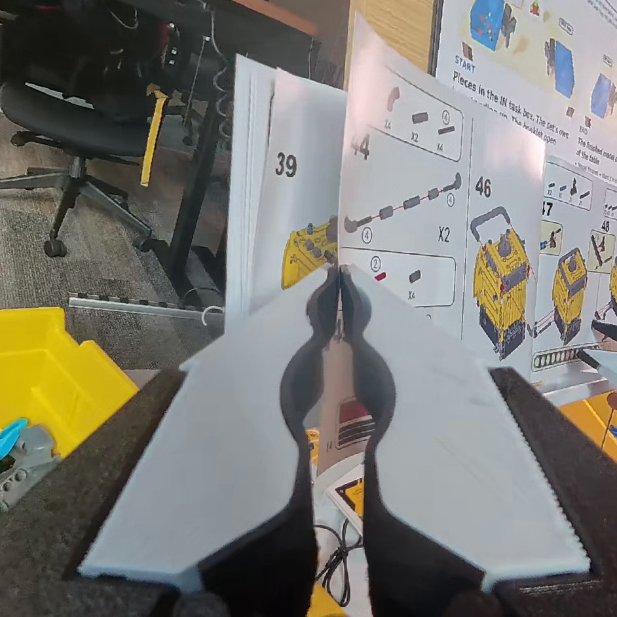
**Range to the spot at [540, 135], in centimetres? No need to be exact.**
28 cm

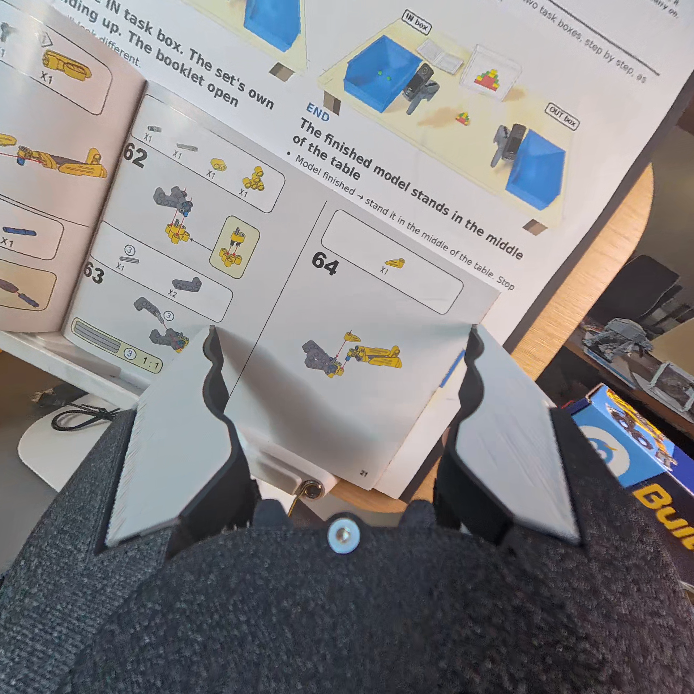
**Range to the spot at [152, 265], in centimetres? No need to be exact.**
14 cm

